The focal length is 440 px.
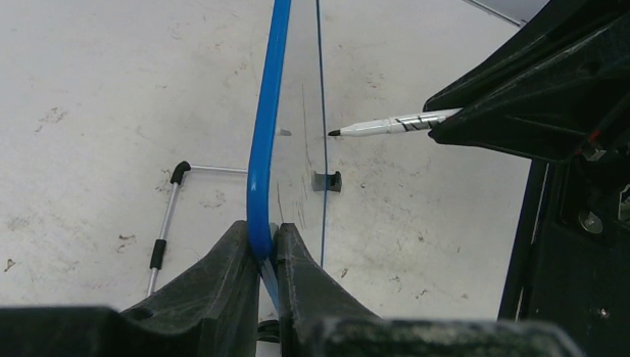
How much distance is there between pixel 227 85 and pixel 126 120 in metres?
0.12

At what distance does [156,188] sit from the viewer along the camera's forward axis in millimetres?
424

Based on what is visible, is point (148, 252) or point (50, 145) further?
point (50, 145)

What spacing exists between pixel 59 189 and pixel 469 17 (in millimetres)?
612

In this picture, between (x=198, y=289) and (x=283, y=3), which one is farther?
(x=283, y=3)

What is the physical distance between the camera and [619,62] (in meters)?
0.21

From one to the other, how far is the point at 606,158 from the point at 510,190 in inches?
4.45

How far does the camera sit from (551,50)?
247 millimetres

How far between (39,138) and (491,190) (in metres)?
0.49

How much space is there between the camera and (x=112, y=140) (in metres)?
0.44

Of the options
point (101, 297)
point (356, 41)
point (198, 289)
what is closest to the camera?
point (198, 289)

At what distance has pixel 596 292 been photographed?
1.601 feet

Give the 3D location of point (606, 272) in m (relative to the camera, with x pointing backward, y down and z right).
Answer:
(-0.503, 0.103, 0.317)

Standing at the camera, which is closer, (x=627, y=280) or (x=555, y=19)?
(x=555, y=19)

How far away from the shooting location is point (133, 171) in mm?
427

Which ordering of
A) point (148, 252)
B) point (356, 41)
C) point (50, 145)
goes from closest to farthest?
point (148, 252)
point (50, 145)
point (356, 41)

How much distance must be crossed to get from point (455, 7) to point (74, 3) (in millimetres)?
542

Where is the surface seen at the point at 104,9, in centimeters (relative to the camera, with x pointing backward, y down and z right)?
(-52.1, -20.7, -25.8)

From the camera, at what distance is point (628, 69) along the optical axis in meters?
0.22

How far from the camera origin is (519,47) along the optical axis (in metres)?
0.25

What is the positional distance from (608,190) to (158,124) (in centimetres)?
52.9

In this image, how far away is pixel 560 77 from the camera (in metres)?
0.23

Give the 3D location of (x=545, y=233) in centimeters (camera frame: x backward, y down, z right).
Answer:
(-50.9, 6.2, 25.5)
